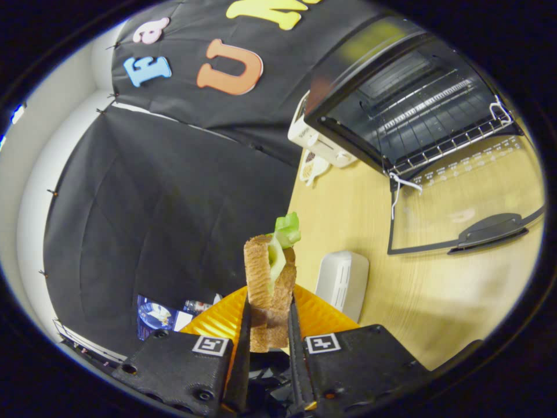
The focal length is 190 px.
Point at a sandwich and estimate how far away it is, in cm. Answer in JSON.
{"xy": [268, 248], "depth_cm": 11.8}
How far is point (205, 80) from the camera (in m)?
0.607
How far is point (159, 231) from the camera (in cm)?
81.0
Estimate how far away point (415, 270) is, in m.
0.178
